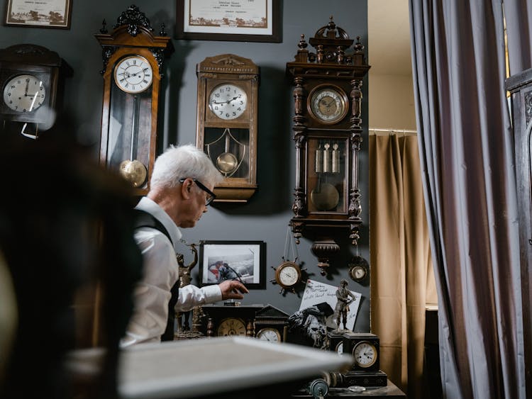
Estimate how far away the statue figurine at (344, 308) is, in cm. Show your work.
Edge pixels: (346, 280), (343, 330)
Physical size ~ 29.7 cm
Size in pixels = sqrt((346 - 343)**2 + (330 - 280)**2) = 50 px
Focal length ~ 470 px
Distance from the camera = focal length * physical size / size in pixels = 470 * 29.7 / 50 = 279.2 cm
